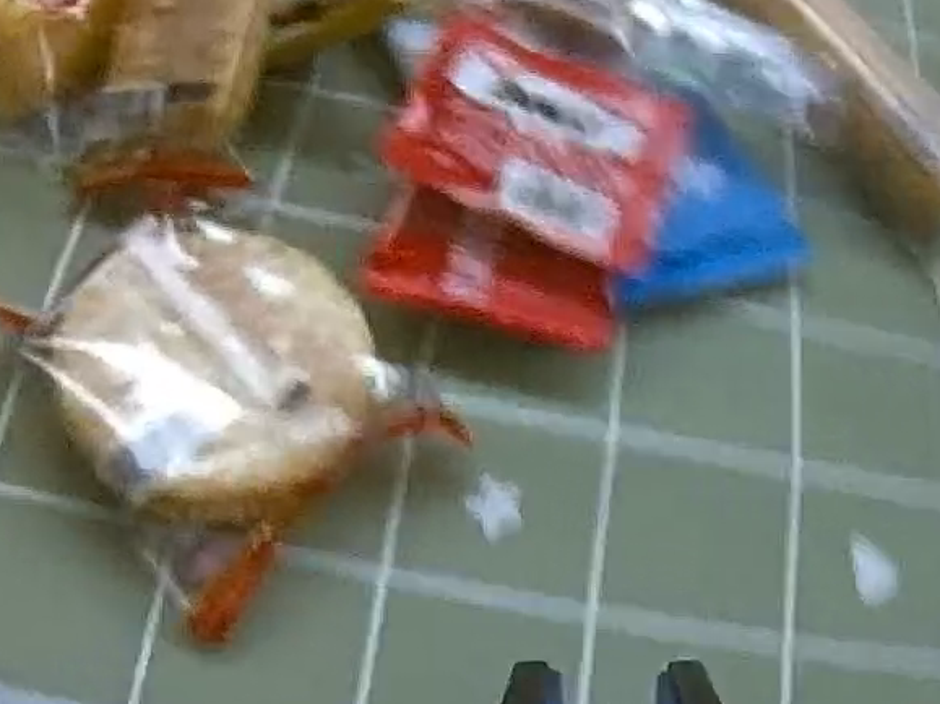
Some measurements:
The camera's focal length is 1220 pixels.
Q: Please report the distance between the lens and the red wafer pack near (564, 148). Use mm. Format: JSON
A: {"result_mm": 317}
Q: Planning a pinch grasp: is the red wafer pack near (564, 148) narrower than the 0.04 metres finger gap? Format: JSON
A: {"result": false}
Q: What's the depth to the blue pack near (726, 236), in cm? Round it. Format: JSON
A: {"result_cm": 34}
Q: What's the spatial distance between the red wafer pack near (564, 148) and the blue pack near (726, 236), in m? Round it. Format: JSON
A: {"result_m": 0.05}
